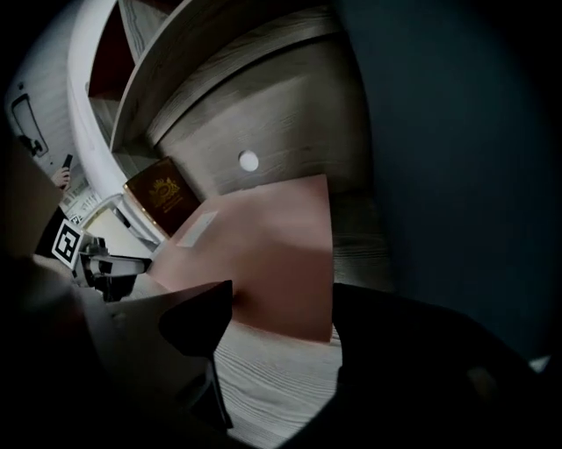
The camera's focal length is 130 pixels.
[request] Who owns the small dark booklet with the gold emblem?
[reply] The photo can't tell us who owns the booklet.
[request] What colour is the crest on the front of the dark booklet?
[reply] Gold
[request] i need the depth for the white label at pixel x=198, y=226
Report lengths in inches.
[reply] 7.1 inches
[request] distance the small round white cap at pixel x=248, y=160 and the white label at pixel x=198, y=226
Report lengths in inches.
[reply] 7.2 inches
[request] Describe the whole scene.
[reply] A wide-angle view shows black gripper fingers in front of a flat pink sheet or folder, with wood-grain surfaces around it. A dark booklet with a gold crest stands nearby, and a large dark panel fills the right side. At the left edge there is a black-and-white square marker and a hand in the background.
